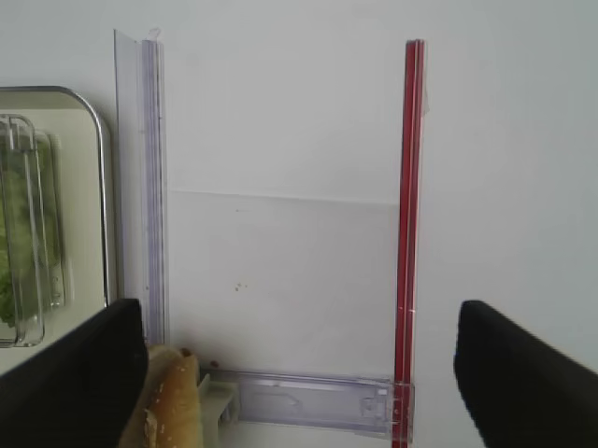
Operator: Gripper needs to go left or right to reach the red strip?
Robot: right
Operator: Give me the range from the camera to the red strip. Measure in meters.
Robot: 0.271 meters
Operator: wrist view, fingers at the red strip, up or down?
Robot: up
